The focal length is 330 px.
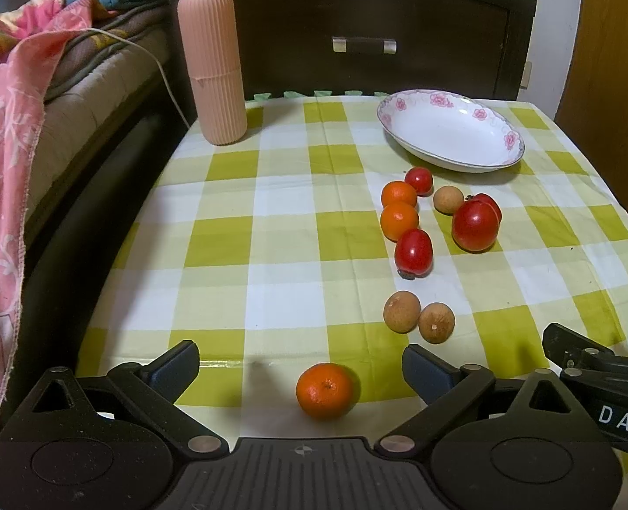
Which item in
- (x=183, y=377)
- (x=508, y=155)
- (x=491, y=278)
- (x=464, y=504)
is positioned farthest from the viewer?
(x=508, y=155)

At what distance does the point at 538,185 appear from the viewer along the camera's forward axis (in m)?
0.324

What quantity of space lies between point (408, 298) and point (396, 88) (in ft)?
1.277

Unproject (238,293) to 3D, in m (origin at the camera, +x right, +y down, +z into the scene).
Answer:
(-0.056, 0.029, 0.240)

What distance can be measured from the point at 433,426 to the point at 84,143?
0.338 metres

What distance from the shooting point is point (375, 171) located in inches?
13.28

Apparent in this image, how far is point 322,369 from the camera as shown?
17.7 centimetres

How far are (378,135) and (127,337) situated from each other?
35.0cm

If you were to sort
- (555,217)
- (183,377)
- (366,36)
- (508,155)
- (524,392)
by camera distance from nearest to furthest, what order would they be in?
(524,392) < (183,377) < (555,217) < (508,155) < (366,36)

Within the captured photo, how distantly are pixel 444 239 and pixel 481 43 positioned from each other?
1.201 ft

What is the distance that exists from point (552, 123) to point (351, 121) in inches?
14.06

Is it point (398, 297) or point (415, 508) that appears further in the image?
point (398, 297)

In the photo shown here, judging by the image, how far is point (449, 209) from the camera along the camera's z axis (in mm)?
288

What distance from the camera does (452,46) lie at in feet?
1.295

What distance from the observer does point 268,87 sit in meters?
0.462

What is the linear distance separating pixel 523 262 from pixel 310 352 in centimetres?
20.9

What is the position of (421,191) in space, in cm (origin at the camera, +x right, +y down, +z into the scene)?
(10.5, -6.3, 30.5)

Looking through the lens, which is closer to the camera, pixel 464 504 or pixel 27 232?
pixel 464 504

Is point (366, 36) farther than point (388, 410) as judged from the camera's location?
Yes

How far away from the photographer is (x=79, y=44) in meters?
0.229

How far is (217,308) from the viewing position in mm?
231

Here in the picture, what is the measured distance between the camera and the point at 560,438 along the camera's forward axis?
0.049 meters

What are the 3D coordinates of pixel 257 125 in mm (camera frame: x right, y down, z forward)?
(-74, -173, 406)
